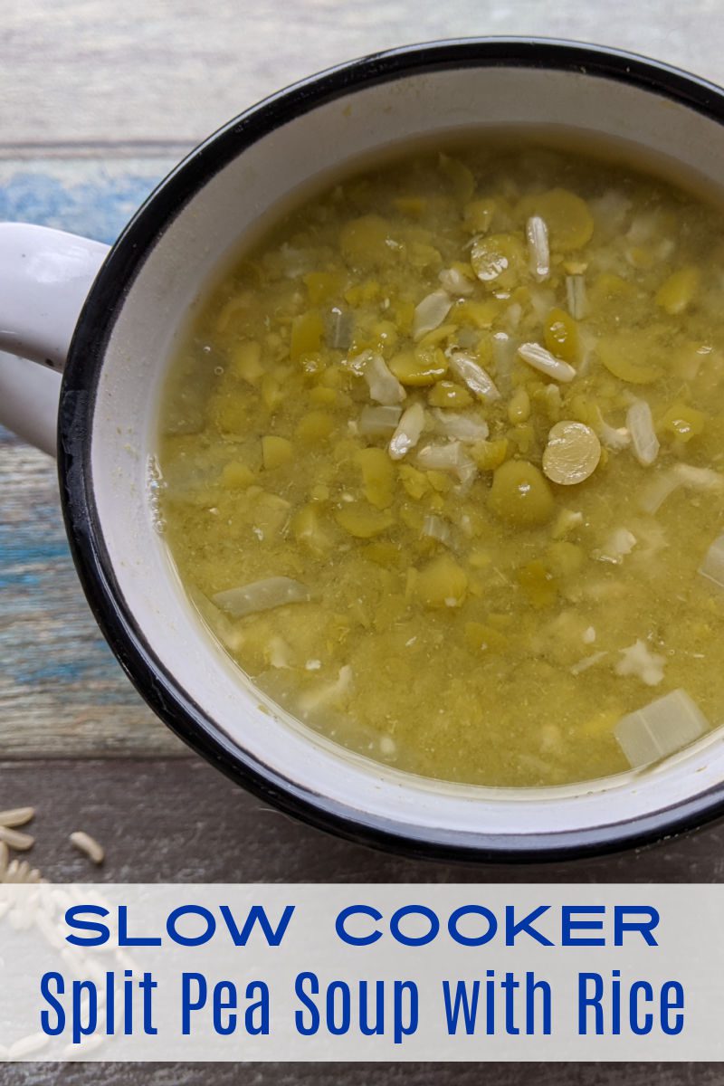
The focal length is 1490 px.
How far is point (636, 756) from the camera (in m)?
0.199
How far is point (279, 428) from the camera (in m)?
0.201
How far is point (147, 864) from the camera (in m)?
0.228
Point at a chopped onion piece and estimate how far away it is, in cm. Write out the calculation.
Location: (261, 596)
Endpoints: (213, 603), (308, 588)
Size in pixels = sqrt((308 - 213)**2 + (603 - 588)**2) = 96 px
Actual size ~ 1.3 cm
Depth = focal length * actual size / size in pixels = 1490 * 1.3 / 96 = 20.2 cm
